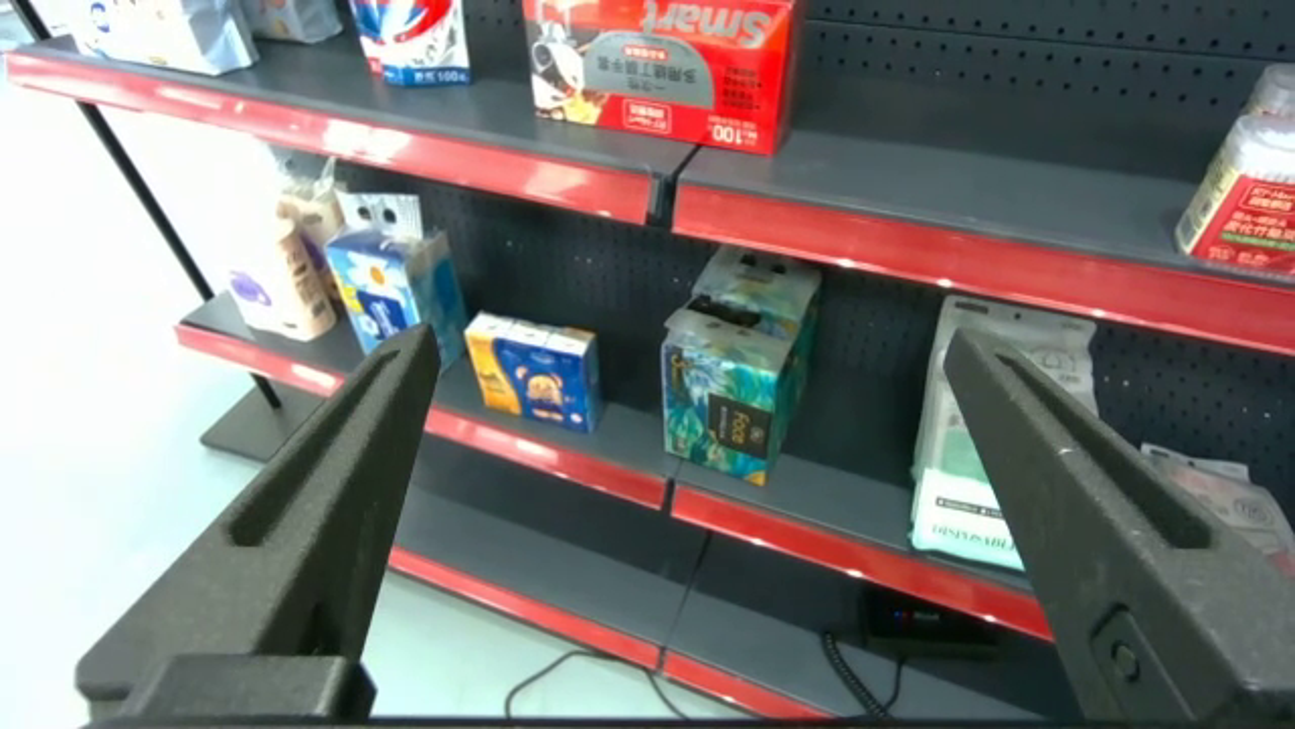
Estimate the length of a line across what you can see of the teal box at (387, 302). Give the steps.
True span ~ 15.0 cm
Opposite edges: (348, 313), (457, 283)
Span in pixels = sqrt((457 - 348)**2 + (313 - 283)**2) = 113 px
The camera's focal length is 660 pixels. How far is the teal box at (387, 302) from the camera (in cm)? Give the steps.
Depth = focal length * true span / span in pixels = 660 * 15.0 / 113 = 87.6 cm
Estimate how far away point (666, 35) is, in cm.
53.4
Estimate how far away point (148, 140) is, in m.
1.261
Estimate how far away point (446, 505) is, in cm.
118.0
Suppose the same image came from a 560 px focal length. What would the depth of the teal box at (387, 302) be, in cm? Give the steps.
Depth = focal length * true span / span in pixels = 560 * 15.0 / 113 = 74.3 cm
